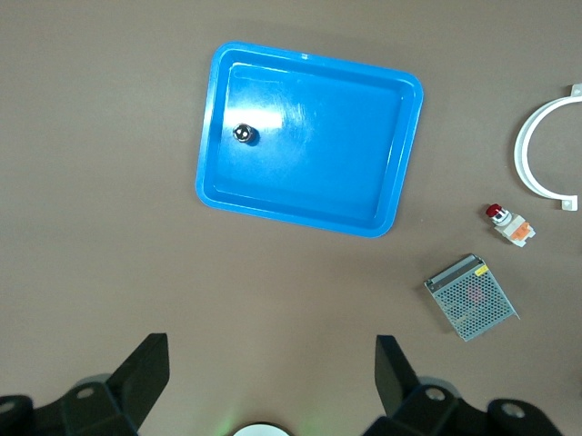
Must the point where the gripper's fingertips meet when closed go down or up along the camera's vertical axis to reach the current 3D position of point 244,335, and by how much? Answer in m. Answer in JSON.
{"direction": "down", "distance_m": 0.152}

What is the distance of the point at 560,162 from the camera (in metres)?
0.58

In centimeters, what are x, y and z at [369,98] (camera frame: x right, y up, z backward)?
(12.3, 20.1, -57.3)

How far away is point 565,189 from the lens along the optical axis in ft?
1.92

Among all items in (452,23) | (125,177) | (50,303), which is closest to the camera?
(452,23)

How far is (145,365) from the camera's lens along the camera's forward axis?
0.13 m

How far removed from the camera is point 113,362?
0.69 meters

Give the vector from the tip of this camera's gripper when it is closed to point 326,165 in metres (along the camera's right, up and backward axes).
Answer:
(0.066, 0.157, -0.432)

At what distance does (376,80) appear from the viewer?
550 mm

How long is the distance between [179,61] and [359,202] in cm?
38.0

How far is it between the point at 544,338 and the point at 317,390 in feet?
1.41

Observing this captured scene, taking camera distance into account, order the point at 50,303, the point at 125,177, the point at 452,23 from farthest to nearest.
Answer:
the point at 50,303 → the point at 125,177 → the point at 452,23

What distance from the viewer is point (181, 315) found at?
2.172 ft

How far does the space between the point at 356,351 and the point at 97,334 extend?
49.9 centimetres

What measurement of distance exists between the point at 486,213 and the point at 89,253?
712mm

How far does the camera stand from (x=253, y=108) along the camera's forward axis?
0.58 metres

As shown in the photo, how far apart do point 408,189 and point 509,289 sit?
0.853 feet

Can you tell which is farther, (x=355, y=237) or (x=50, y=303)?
(x=50, y=303)

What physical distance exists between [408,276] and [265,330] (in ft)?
0.92

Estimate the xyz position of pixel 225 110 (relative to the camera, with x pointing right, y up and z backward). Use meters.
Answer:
(-0.115, 0.186, -0.587)

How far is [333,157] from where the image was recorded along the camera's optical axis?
0.59 meters

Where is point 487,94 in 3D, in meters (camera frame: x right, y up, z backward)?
(0.313, 0.206, -0.565)

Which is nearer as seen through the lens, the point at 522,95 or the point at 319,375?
the point at 522,95

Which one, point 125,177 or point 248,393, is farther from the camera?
point 248,393

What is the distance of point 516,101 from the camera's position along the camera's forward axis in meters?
0.56

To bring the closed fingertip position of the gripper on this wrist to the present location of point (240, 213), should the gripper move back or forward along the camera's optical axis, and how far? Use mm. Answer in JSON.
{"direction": "forward", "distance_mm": 456}

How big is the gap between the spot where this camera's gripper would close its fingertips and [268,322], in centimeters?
50.9
